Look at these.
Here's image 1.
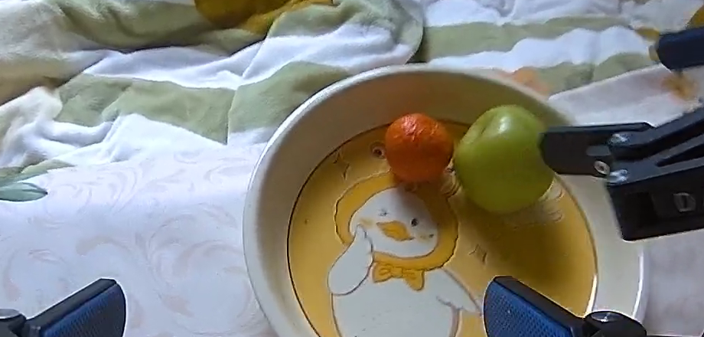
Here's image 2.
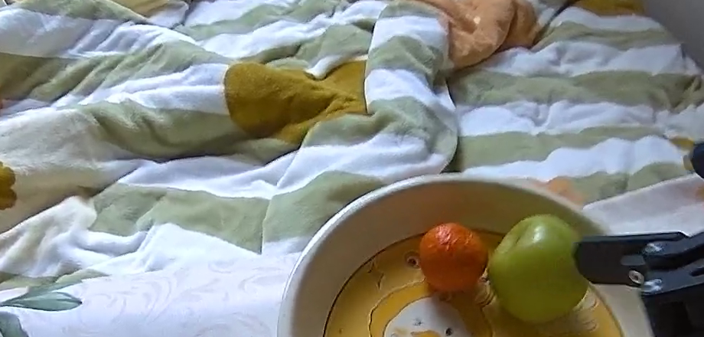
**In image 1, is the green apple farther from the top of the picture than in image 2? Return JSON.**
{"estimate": "no"}

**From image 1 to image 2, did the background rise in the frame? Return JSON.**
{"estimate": "no"}

